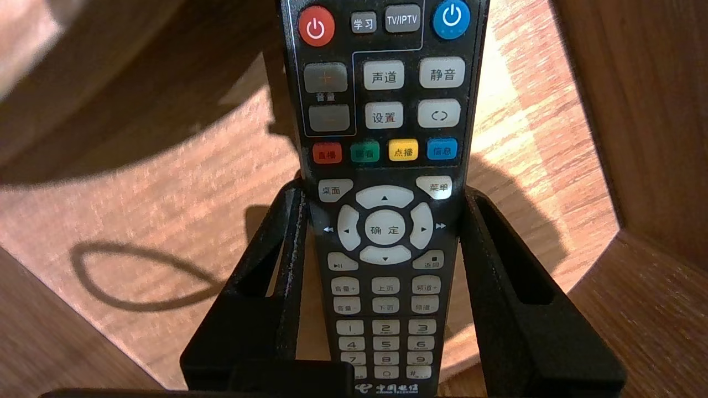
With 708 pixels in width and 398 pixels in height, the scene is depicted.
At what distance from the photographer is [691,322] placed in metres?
0.125

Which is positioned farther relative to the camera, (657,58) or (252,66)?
(252,66)

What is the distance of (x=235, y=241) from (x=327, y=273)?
52mm

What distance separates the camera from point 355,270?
13.5cm

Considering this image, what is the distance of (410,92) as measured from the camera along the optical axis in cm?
10.5

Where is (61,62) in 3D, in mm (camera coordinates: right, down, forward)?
(-110, -53, 133)

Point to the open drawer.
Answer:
[165, 182]

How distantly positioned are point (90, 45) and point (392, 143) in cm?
11.8

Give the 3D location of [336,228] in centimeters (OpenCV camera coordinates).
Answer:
(-0.7, 0.9, 12.7)

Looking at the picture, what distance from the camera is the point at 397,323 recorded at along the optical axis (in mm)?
145

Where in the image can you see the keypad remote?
(386, 137)

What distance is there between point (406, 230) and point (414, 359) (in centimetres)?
6.5

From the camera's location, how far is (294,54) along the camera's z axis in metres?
0.102

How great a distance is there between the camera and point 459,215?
12.4cm

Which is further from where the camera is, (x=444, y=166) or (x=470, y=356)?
(x=470, y=356)

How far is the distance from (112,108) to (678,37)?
0.184 meters

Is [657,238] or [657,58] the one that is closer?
[657,58]

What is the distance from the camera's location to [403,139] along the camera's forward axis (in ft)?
0.367

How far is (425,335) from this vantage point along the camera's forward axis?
14.8cm
